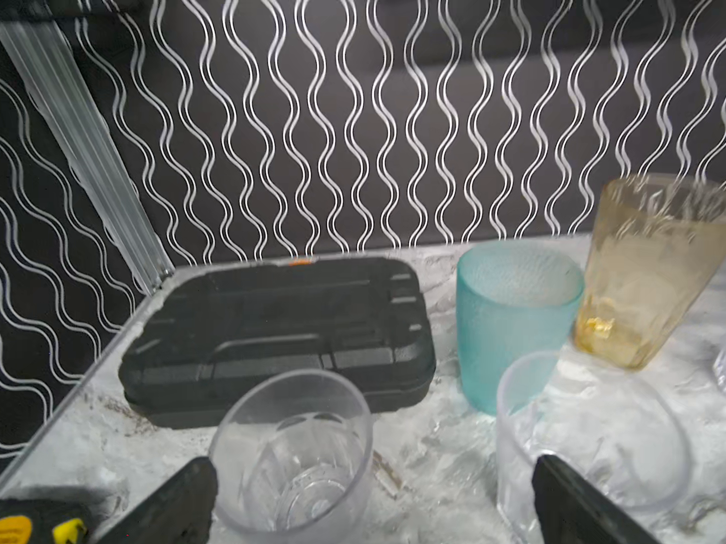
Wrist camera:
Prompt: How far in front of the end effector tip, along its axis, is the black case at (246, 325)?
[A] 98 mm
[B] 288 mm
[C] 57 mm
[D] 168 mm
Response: [D] 168 mm

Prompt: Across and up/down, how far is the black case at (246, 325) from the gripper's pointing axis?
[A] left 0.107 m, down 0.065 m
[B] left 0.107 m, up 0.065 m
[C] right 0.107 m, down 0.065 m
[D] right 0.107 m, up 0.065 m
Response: [A] left 0.107 m, down 0.065 m

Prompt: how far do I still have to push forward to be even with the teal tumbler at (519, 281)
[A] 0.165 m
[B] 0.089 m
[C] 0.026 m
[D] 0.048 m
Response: [A] 0.165 m

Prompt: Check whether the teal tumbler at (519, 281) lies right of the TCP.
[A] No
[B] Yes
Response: [B] Yes

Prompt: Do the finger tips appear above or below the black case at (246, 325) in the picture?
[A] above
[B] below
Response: [B] below

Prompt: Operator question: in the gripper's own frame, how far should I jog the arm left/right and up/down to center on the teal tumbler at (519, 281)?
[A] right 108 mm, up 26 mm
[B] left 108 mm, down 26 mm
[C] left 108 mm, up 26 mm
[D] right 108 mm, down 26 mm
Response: [D] right 108 mm, down 26 mm

